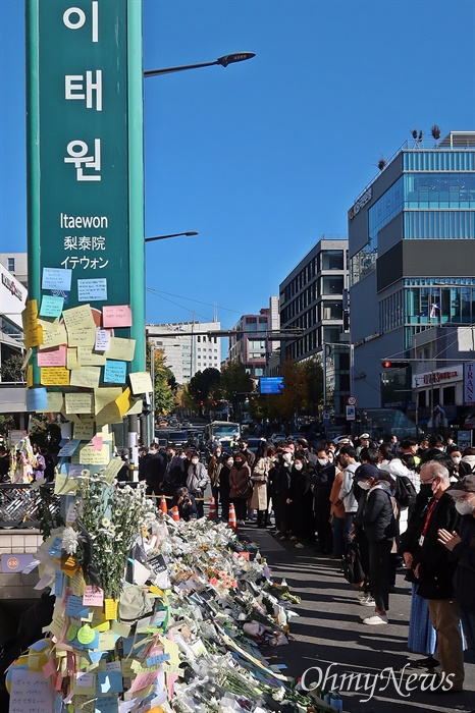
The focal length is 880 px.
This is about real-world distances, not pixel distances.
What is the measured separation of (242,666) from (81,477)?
2530 millimetres

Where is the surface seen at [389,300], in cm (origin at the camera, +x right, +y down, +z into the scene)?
(1367, -498, 7931)

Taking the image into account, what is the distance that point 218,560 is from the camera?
1023cm

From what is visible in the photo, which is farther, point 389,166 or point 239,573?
point 389,166

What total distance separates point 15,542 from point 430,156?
7122cm

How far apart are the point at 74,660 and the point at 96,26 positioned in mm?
3990

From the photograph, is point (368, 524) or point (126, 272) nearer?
point (126, 272)

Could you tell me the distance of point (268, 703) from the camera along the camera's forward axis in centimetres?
630

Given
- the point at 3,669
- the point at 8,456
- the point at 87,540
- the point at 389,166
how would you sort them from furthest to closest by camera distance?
the point at 389,166, the point at 8,456, the point at 3,669, the point at 87,540

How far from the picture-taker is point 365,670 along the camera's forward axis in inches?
331

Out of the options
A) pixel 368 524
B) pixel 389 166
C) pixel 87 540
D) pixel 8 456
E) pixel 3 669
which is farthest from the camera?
pixel 389 166

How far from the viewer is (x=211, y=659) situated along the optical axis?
6.41 metres

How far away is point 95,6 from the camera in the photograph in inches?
227

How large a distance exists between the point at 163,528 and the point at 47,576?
130 inches

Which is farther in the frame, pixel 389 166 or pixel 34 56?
pixel 389 166

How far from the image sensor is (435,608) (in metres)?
7.61

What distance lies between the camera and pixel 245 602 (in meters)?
9.68

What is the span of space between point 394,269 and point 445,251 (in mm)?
4718

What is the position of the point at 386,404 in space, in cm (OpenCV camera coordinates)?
(1339, 434, 7925)

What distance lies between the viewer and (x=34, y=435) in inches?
1458

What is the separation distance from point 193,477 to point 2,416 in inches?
928

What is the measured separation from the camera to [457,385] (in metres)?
60.2

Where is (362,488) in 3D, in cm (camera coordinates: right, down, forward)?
(156, 165, 1105)
